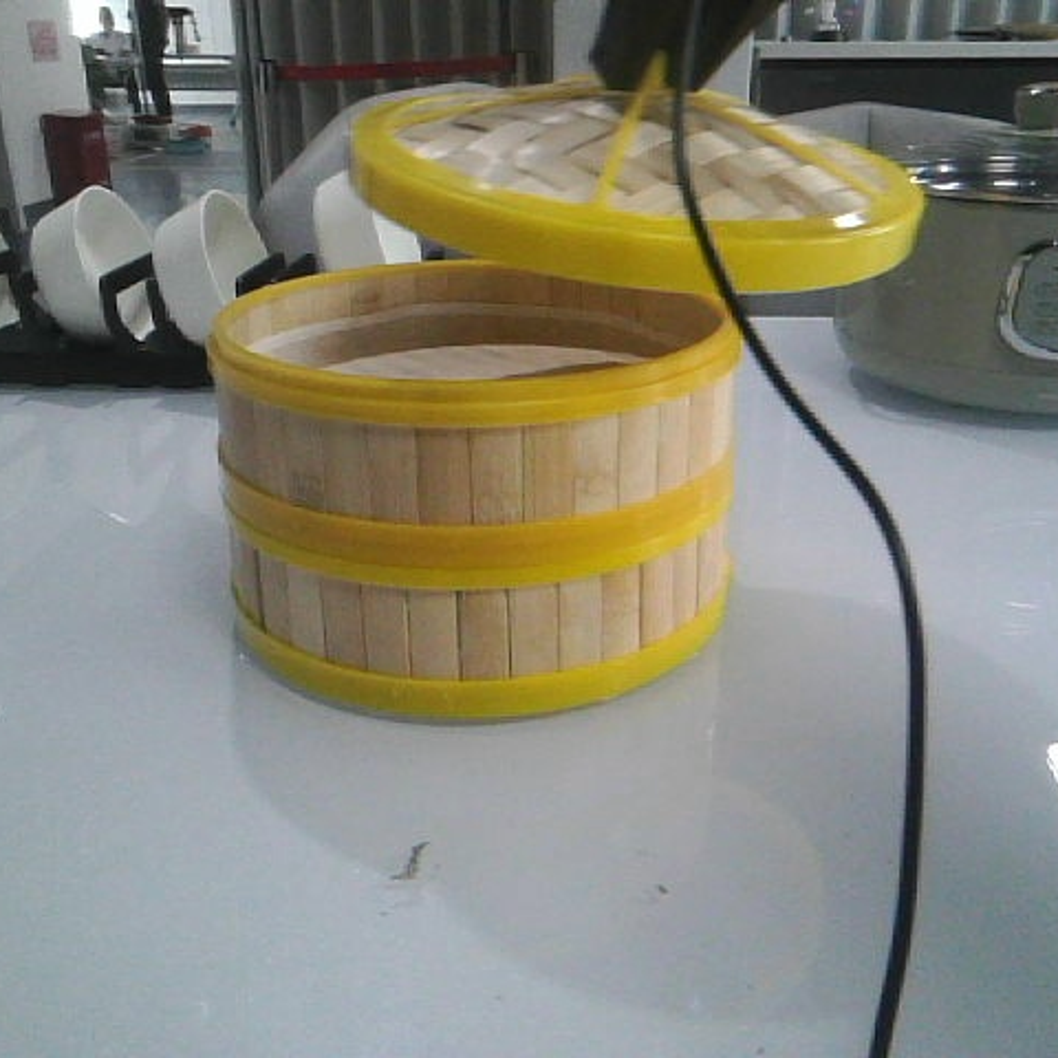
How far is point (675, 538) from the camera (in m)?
0.409
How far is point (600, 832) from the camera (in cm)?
35.1
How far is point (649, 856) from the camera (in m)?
0.341
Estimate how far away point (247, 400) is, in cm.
38.9
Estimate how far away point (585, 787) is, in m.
0.371
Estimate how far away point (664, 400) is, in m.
0.382
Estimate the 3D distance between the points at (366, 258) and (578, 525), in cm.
40.8
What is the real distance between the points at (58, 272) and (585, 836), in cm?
60.6
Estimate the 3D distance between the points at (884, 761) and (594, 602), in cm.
11.7
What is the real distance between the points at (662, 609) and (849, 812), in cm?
10.2
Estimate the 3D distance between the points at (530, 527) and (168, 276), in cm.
47.5
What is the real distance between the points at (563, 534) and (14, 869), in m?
0.204
